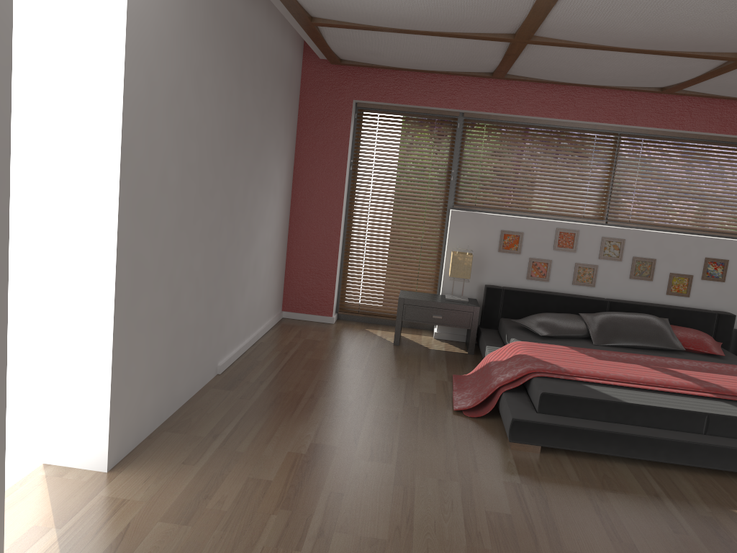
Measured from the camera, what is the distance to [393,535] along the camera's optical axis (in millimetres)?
2568

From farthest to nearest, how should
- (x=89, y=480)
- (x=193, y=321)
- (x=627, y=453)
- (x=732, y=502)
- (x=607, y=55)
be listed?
(x=607, y=55)
(x=193, y=321)
(x=627, y=453)
(x=732, y=502)
(x=89, y=480)

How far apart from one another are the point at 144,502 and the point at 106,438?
37cm

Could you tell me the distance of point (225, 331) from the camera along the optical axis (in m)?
4.40

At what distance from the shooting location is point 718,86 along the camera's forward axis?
479 cm

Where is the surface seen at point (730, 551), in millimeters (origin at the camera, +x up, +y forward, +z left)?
(-1167, 2706, -1533)

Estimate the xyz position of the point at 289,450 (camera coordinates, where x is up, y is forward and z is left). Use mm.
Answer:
(-886, 3253, 402)

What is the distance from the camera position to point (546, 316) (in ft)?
17.0

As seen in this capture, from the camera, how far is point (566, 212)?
19.8 ft

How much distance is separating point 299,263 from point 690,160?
12.2 ft

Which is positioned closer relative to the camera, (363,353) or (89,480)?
(89,480)

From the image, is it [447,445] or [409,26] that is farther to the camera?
[409,26]

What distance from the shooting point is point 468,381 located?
15.1 ft

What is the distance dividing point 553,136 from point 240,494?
445 centimetres

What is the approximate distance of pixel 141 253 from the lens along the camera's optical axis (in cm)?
293

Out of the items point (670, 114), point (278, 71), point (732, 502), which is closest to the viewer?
point (732, 502)

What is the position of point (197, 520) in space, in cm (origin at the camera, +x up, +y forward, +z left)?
(-97, 253, 68)

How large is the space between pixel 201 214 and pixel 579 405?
7.89ft

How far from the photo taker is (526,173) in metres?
5.95

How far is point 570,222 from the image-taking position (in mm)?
5873

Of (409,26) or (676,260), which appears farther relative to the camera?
(676,260)

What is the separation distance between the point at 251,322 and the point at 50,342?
235cm

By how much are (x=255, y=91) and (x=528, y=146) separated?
270 cm
